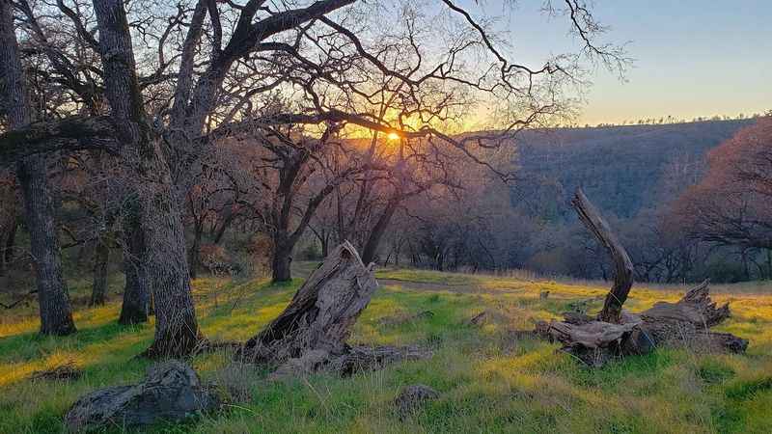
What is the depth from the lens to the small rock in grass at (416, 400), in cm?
438.3
